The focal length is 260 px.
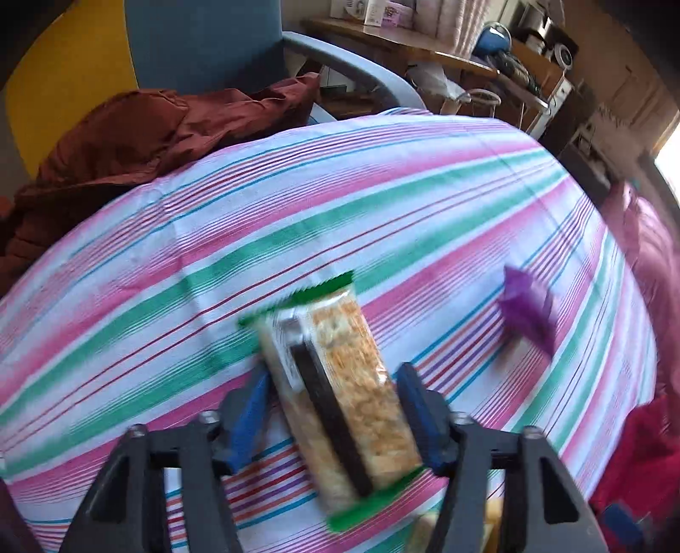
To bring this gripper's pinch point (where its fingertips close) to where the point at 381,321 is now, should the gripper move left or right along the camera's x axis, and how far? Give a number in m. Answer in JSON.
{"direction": "right", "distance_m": 0.026}

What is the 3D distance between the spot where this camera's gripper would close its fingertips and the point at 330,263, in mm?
56

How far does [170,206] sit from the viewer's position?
0.497 feet

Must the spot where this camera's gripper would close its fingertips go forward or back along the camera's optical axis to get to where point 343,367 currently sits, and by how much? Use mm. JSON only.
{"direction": "back", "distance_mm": 22}

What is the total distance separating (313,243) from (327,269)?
19 mm

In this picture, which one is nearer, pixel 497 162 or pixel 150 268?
pixel 150 268

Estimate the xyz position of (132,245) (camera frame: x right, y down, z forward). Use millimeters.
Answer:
(-138, -35, 137)

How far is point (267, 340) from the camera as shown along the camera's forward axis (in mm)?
111

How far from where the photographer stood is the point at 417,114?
0.26m

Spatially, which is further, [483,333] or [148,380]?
[483,333]

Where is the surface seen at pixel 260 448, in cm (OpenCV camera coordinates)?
(-3.5, 7.3, 10.7)

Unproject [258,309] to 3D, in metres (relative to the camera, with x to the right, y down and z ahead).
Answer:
(-0.040, 0.007, 0.132)

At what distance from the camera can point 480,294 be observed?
0.502ft

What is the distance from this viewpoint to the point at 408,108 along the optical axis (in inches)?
11.88

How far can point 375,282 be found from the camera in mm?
147

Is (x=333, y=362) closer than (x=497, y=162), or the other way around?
(x=333, y=362)

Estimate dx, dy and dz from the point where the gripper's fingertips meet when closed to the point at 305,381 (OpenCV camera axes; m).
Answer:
(-0.012, 0.000, -0.026)

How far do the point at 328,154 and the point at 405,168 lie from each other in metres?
0.06

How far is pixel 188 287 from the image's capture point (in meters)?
0.13

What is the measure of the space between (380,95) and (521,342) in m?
0.39

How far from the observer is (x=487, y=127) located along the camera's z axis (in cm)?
26.6

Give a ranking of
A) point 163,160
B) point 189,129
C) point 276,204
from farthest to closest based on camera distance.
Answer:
point 189,129 → point 163,160 → point 276,204

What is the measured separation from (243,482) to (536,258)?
265 millimetres

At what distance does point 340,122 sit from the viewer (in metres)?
0.21

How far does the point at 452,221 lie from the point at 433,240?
0.03 metres

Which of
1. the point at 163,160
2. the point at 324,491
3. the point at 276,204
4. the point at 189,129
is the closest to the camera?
the point at 324,491

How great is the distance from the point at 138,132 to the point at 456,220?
0.33 m
